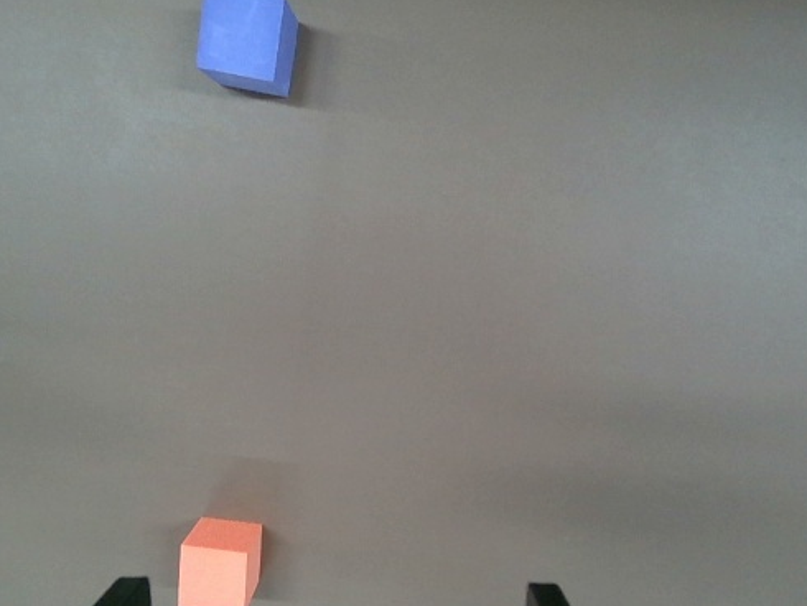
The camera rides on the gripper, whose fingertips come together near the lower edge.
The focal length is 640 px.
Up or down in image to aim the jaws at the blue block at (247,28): up
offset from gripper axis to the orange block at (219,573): left 13.3 centimeters and down 17.4 centimeters
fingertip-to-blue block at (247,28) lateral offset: left 8.8 centimeters
